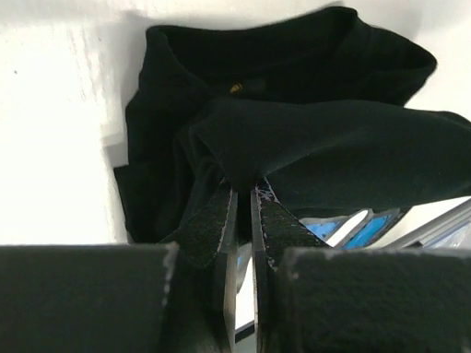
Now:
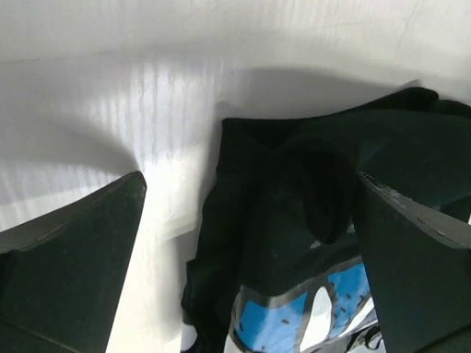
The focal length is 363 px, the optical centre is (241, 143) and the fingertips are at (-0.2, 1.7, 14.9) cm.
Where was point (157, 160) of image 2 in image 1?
[60, 43]
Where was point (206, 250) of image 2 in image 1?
[133, 160]
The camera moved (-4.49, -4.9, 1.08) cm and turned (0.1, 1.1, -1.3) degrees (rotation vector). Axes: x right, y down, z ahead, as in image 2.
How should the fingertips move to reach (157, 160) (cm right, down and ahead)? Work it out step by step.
In image 1: (60, 43)
Lens distortion: small
With the camera's turn undone = (60, 43) rotated by (-0.1, -1.1, 1.3) degrees = (54, 39)
Parallax in y = 39 − 160 = -121 px
Pixels from centre = 39 − 143 = -104 px
Depth = (focal length × move down − pixels from centre × move ahead) / parallax = (363 × (-4.9) − (-104) × 1.08) / (-121) = (-1778.7 − (-112.32)) / (-121) = -1666.38 / (-121) = 13.8 cm
Right of the camera = (x − centre x) × depth / focal length = (157 − 241) × 13.8 / 363 = -3.2 cm
Down from the camera = (y − centre y) × depth / focal length = (160 − 143) × 13.8 / 363 = 0.6 cm
Offset = (right, down, depth) − fingertips = (-3.2, 0.6, 13.8) − (-0.2, 1.7, 14.9) = (-3.0, -1.1, -1.1) cm
Would the fingertips close on that exact spot? maybe
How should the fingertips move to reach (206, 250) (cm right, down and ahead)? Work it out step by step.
In image 1: (133, 160)
Lens distortion: small
With the camera's turn undone = (133, 160) rotated by (-0.1, -1.1, 1.3) degrees = (125, 158)
Parallax in y = 158 − 250 = -92 px
Pixels from centre = 158 − 143 = 15 px
Depth = (focal length × move down − pixels from centre × move ahead) / parallax = (363 × (-4.9) − 15 × 1.08) / (-92) = (-1778.7 − 16.2) / (-92) = -1794.9 / (-92) = 19.5 cm
Right of the camera = (x − centre x) × depth / focal length = (206 − 241) × 19.5 / 363 = -1.9 cm
Down from the camera = (y − centre y) × depth / focal length = (250 − 143) × 19.5 / 363 = 5.7 cm
Offset = (right, down, depth) − fingertips = (-1.9, 5.7, 19.5) − (-0.2, 1.7, 14.9) = (-1.7, 4.0, 4.6) cm
Would the fingertips close on that exact spot? no
